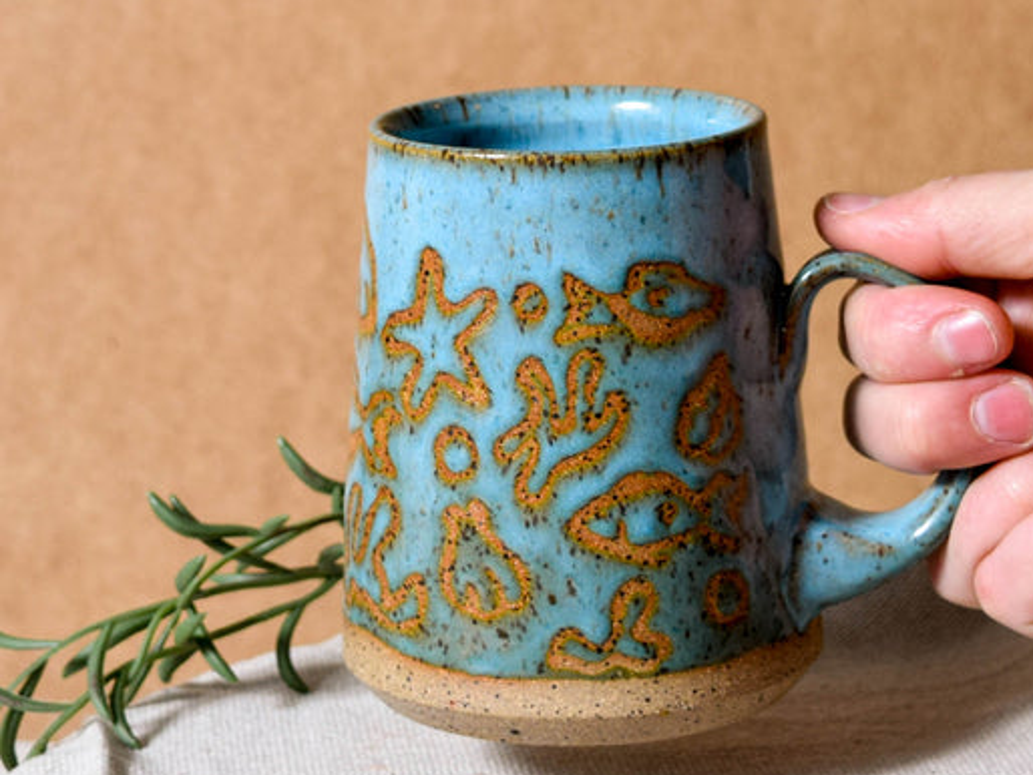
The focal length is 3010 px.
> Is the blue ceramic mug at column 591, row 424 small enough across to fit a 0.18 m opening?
yes
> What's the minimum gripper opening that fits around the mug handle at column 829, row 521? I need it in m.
Best guess: 0.031 m.
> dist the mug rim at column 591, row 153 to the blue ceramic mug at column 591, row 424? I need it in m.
The distance is about 0.049 m.
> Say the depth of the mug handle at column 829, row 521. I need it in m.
Around 0.569 m.
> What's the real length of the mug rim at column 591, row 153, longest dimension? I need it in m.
Roughly 0.073 m at its longest.
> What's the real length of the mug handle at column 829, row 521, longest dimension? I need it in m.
around 0.064 m
